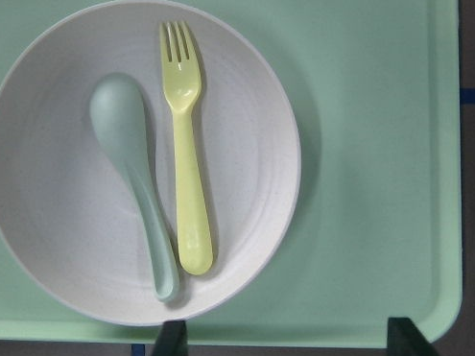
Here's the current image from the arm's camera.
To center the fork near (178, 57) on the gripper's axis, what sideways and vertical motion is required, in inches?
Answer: left: 2.4 in and up: 4.8 in
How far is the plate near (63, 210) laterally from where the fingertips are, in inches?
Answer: left: 5.5 in
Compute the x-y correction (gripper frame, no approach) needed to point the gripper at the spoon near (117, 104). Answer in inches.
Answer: left: 3.9 in and up: 3.6 in
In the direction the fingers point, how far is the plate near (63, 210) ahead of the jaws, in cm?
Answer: around 14.0 cm
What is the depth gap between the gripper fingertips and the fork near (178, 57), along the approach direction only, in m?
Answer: around 0.140 m
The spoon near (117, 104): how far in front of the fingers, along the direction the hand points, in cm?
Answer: around 13.2 cm
